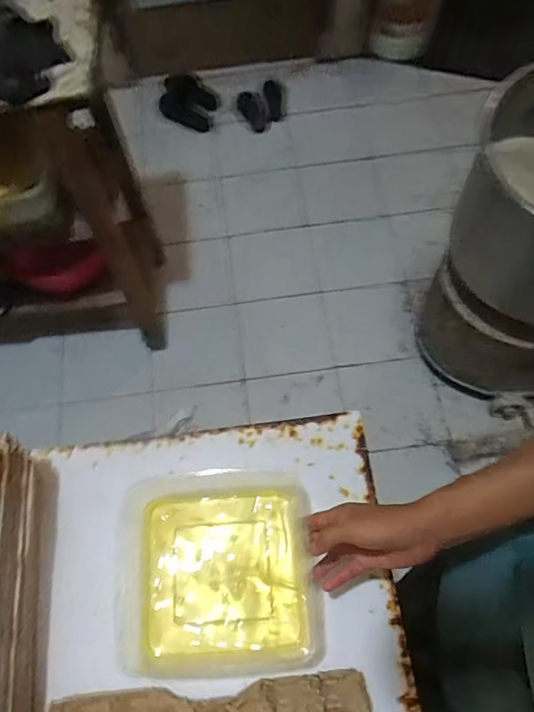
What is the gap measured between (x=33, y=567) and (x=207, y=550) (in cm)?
19.6

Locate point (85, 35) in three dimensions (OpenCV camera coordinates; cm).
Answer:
(-35.0, -59.3, 104.7)

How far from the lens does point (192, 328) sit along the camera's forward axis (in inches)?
63.94

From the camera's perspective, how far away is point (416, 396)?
143.0 cm

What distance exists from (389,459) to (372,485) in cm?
87.5

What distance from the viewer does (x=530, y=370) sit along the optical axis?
1.308 m

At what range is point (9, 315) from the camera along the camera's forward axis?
148.6 cm

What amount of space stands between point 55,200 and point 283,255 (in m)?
0.800

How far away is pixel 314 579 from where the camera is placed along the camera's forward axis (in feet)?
1.508

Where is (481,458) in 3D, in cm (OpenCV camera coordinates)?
(62.8, 31.3, 135.1)

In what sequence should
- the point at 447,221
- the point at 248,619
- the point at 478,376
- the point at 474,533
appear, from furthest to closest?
the point at 447,221, the point at 478,376, the point at 248,619, the point at 474,533

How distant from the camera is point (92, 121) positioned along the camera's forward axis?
1.276m

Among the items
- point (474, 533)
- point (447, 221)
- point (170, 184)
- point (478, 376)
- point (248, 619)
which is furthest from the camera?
point (170, 184)

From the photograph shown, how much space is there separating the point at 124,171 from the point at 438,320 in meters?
0.976

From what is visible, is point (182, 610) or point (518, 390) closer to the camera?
point (182, 610)

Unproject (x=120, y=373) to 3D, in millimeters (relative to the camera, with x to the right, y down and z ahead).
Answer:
(-479, 75, 1555)

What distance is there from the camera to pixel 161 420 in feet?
4.688

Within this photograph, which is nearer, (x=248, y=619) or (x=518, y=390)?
(x=248, y=619)

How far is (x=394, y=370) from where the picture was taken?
58.26 inches

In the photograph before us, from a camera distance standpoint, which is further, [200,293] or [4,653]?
[200,293]

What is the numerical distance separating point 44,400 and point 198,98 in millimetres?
1332

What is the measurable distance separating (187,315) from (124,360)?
0.833 feet

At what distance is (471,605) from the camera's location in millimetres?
467
